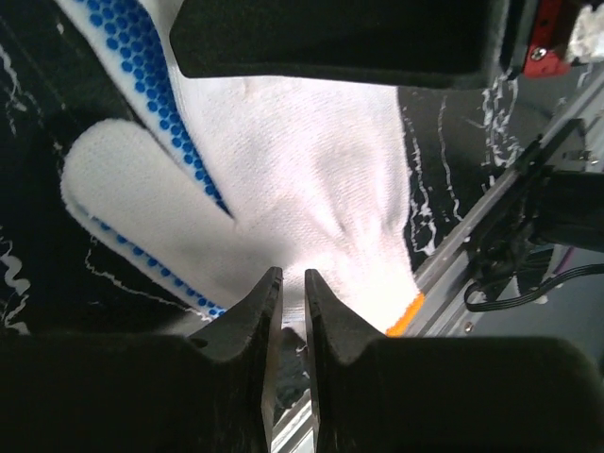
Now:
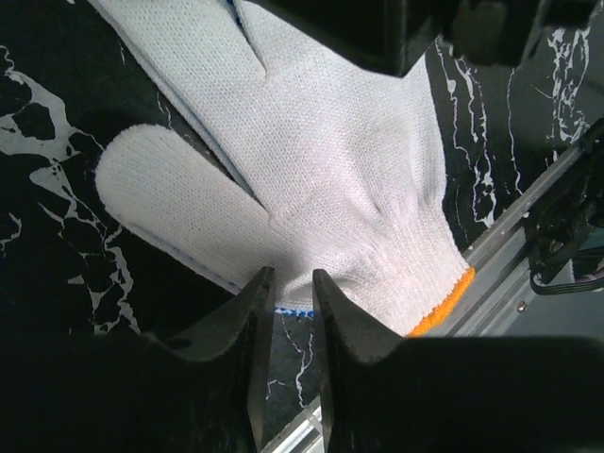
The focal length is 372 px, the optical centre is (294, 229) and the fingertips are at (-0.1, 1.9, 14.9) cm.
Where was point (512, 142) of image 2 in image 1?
[448, 172]
